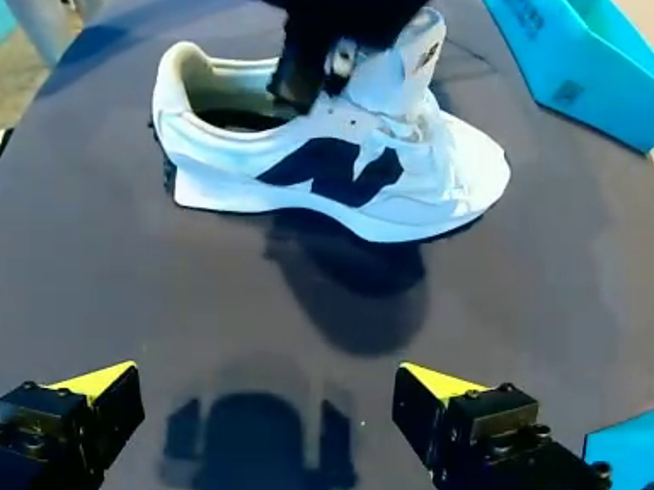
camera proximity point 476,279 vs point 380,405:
point 380,405
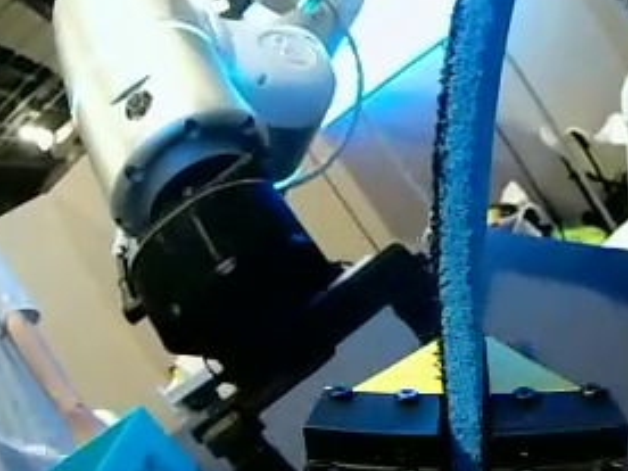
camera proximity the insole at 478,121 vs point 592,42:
the insole at 478,121
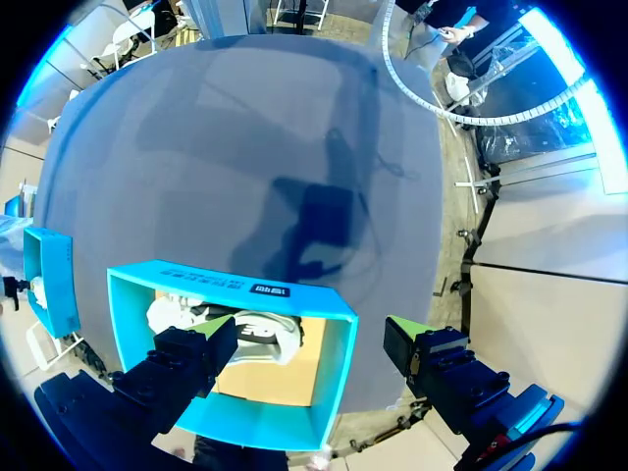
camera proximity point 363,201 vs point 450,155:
point 363,201
